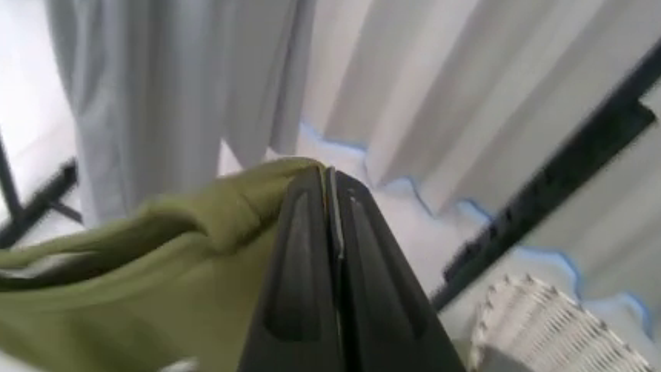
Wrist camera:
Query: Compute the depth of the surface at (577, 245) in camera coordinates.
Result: 1.28 m from the camera.
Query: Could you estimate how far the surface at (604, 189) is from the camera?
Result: About 1.15 m from the camera.
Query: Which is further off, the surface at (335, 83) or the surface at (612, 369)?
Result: the surface at (335, 83)
